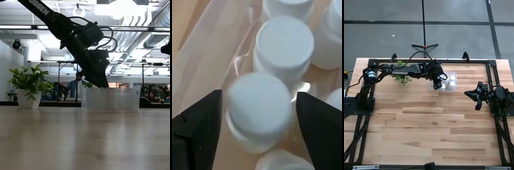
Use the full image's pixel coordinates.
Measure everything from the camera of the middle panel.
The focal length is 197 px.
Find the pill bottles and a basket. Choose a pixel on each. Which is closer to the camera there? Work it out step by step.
Pill bottles: pixel (284, 42), depth ≈ 12.5 cm
Basket: pixel (189, 53), depth ≈ 21.1 cm
Compare the depths: 12.5 < 21.1
Answer: pill bottles
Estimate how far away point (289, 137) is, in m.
0.175
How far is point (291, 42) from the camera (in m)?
0.124
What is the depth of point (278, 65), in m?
0.120
